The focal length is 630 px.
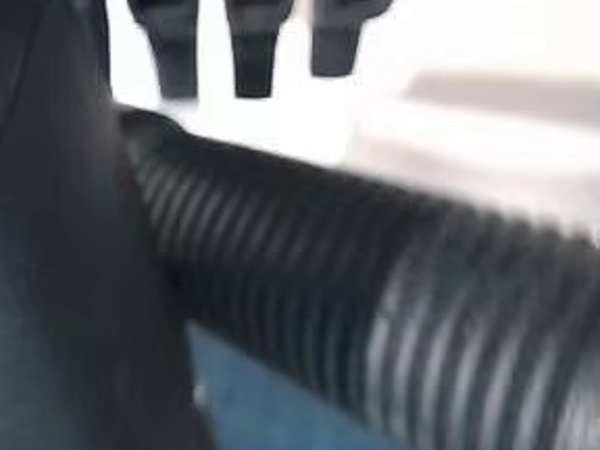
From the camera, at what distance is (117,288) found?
72 mm

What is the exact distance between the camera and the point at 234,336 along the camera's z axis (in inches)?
3.47

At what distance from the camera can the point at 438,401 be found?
75 mm

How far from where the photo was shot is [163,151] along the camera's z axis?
0.095 m

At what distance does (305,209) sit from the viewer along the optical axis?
3.30 inches

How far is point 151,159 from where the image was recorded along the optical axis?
0.311ft

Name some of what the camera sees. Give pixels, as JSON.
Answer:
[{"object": "ribbed handle", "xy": [513, 363]}]

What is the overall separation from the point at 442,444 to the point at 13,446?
4.7 cm

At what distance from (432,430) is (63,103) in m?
0.054

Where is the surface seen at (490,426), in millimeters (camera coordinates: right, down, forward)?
(19, 21, 74)

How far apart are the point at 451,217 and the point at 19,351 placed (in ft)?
0.172

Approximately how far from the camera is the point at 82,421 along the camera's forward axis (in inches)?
2.75

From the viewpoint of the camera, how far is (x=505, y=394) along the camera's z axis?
0.241 ft

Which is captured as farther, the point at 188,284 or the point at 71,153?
the point at 188,284

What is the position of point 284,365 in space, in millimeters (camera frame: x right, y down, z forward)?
(-3, 18, 85)

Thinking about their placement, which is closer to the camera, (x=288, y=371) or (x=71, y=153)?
(x=71, y=153)
